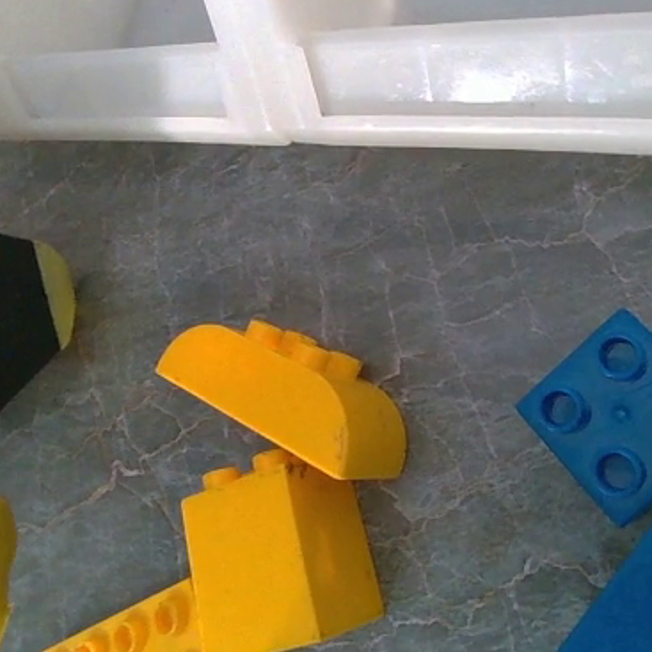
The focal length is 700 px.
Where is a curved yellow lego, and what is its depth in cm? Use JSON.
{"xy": [286, 400], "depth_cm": 16.3}
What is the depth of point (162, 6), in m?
0.267
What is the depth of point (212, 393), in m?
0.174
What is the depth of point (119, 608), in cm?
21.1
